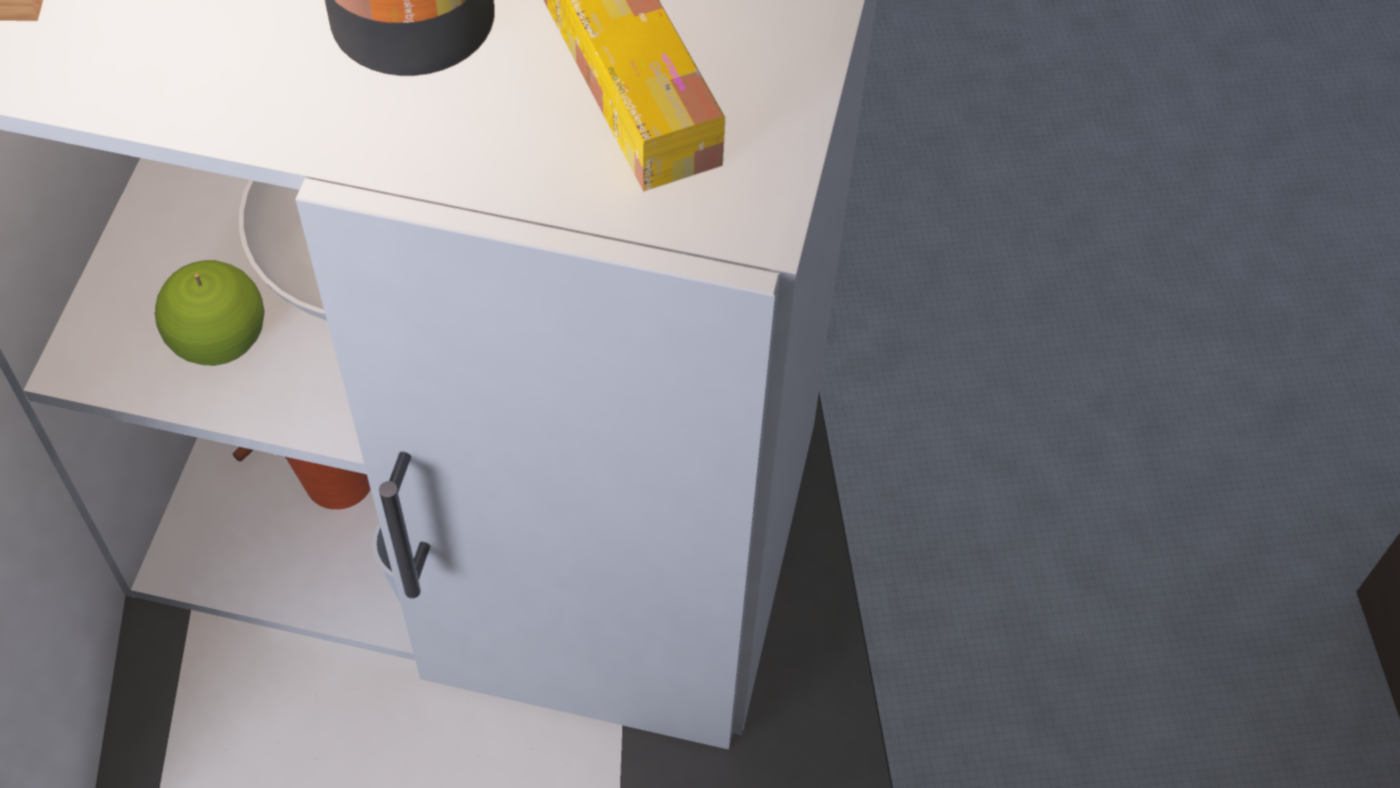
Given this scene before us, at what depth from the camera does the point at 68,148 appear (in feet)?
3.92

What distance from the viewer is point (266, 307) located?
124.0 centimetres

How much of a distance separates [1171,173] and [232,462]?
1839 millimetres

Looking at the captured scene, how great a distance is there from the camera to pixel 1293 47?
10.044 feet

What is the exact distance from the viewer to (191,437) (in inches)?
59.54

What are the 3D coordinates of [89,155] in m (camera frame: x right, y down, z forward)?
(-0.403, -0.157, 1.226)

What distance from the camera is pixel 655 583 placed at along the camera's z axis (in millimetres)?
1193

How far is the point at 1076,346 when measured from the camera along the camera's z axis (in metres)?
2.74

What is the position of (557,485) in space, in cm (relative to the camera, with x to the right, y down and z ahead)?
(-8.5, 5.5, 111.1)

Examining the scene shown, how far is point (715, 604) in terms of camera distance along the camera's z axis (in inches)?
47.19

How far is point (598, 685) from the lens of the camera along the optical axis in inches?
53.44

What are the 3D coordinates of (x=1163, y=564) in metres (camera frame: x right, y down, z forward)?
(0.637, 0.234, 2.549)

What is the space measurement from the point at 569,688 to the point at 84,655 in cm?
35.3

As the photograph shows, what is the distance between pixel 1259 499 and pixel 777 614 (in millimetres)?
1351

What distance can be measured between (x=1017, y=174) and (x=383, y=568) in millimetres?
1771

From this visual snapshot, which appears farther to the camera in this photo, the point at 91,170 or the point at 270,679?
the point at 270,679

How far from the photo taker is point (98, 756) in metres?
1.39

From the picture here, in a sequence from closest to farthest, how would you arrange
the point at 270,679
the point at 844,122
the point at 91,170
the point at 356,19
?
1. the point at 356,19
2. the point at 844,122
3. the point at 91,170
4. the point at 270,679

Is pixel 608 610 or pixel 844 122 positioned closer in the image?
pixel 844 122

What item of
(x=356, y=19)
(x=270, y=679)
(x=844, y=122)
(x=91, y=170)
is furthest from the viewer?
(x=270, y=679)

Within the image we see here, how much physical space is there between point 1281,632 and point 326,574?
1506 mm

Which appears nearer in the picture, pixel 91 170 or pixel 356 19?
pixel 356 19

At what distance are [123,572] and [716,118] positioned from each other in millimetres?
744
